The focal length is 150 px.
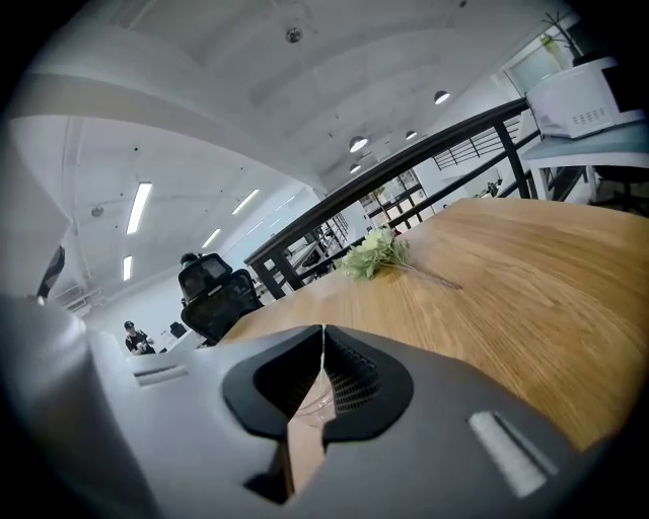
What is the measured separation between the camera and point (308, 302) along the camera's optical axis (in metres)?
0.50

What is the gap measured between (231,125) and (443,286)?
6.470 feet

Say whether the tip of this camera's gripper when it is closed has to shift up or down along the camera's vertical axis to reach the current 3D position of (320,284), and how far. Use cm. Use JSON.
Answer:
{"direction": "down", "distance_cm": 6.5}

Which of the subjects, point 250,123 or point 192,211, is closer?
point 250,123

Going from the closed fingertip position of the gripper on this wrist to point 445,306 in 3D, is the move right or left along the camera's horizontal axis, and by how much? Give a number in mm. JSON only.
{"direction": "right", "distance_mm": 180}

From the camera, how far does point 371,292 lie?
0.34 m

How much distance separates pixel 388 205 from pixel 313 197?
420.0 centimetres

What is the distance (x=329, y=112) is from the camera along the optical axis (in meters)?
3.35

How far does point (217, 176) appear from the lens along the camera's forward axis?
3.61 meters

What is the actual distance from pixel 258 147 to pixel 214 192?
12.179 feet

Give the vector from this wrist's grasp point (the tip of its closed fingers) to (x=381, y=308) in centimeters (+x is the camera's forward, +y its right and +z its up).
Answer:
(16.1, 11.4, -4.9)

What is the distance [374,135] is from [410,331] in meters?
7.22

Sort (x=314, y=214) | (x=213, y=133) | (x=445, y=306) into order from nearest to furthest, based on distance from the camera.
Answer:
(x=445, y=306)
(x=314, y=214)
(x=213, y=133)

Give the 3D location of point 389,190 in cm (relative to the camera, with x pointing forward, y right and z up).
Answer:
(718.1, 337.2, 330.4)

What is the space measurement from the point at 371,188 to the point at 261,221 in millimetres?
5804

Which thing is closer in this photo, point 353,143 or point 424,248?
point 424,248

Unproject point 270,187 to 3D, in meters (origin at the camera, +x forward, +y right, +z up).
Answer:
(5.450, -2.077, 2.596)

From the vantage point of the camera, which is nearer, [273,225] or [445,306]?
[445,306]

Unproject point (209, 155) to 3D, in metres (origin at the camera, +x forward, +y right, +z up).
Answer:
(2.715, -2.687, 2.316)

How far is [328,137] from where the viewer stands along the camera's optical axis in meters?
4.46

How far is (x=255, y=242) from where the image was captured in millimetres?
5750

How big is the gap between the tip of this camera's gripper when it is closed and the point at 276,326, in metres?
0.43

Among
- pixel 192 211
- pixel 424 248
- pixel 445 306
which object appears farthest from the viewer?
pixel 192 211

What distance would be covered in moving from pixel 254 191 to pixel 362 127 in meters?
4.53

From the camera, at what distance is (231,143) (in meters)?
1.25

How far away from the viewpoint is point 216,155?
2.89 m

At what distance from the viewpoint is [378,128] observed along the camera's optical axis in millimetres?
4854
